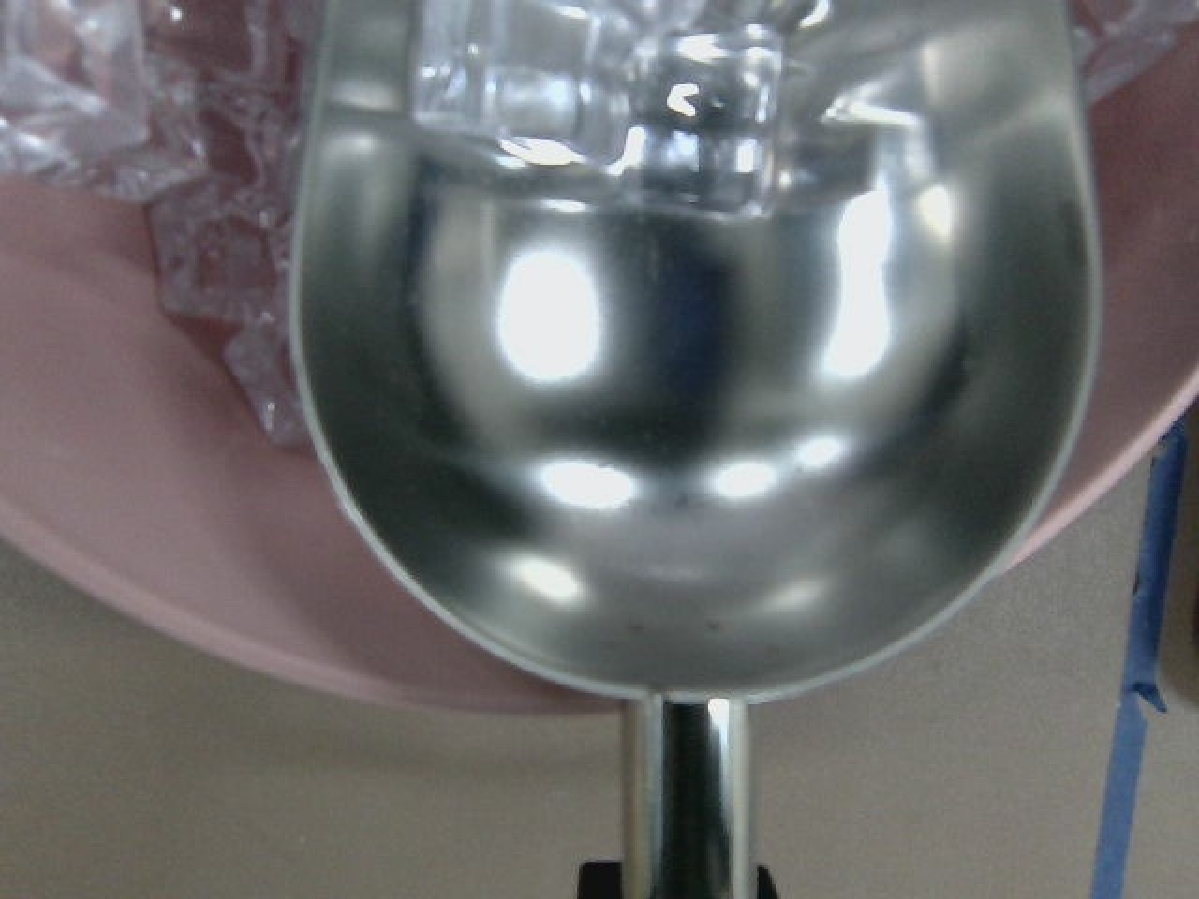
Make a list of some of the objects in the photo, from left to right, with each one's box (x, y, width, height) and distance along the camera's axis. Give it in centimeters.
1. pink bowl: [0, 30, 1199, 682]; 12.1 cm
2. clear ice cube: [414, 0, 227, 165]; 11.8 cm
3. clear ice cube: [622, 26, 161, 186]; 12.2 cm
4. blue tape: [1092, 423, 96, 476]; 23.7 cm

